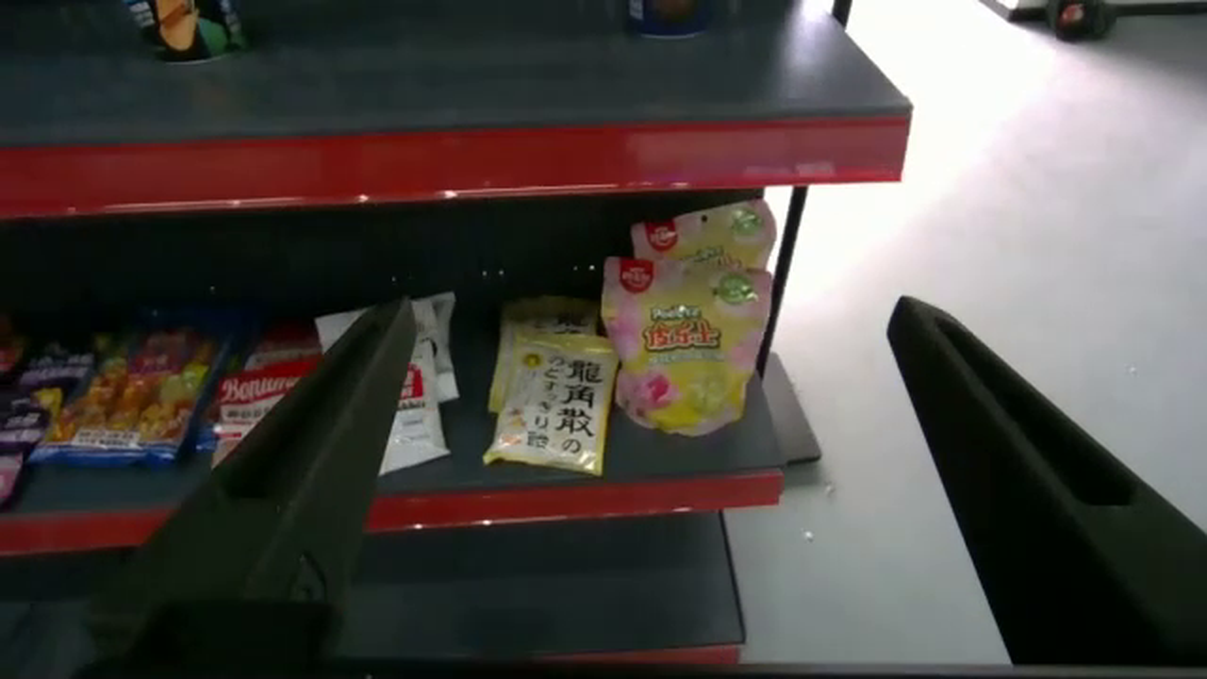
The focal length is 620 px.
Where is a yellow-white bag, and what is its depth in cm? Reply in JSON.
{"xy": [557, 408], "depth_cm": 73.2}
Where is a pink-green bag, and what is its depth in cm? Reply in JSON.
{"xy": [689, 340], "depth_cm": 66.3}
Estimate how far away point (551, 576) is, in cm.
105.1
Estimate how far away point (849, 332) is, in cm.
155.0
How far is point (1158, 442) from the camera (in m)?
1.377
